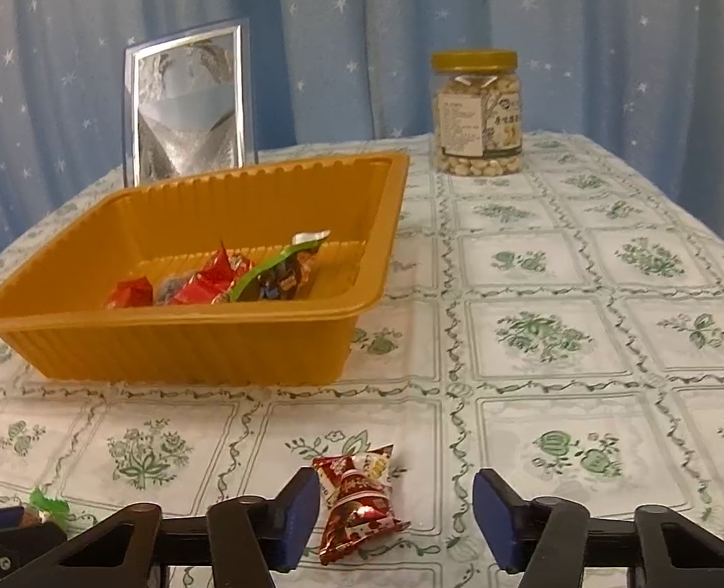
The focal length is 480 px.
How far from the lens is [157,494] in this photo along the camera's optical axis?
0.190 meters

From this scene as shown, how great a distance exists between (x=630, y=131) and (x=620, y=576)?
0.843m

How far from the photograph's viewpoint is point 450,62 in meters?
0.466

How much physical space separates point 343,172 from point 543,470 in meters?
0.260

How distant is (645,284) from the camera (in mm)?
288

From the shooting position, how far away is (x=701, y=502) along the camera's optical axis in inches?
5.71

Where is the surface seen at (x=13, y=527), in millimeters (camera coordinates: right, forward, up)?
(-144, 141, -87)

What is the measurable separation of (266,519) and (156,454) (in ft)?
0.493

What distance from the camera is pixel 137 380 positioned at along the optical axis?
25.8cm

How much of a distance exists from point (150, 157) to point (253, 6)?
37.5 centimetres

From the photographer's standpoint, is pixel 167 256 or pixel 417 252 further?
pixel 167 256

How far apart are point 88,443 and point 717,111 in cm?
96.9

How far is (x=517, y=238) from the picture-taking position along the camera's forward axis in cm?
35.9

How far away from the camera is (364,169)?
0.357 metres

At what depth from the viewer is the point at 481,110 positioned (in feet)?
1.540

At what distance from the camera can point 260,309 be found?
0.192 m

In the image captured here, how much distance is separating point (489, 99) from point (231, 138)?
0.934 feet

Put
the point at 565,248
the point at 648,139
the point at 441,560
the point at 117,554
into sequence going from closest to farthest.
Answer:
the point at 117,554 < the point at 441,560 < the point at 565,248 < the point at 648,139

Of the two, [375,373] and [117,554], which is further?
[375,373]

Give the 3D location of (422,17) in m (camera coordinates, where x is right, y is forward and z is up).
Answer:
(0.089, 0.697, 0.457)

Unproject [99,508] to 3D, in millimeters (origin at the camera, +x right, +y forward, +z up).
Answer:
(-124, 184, -93)

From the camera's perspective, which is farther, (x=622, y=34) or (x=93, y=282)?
(x=622, y=34)

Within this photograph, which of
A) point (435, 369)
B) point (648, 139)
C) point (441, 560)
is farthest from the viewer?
point (648, 139)
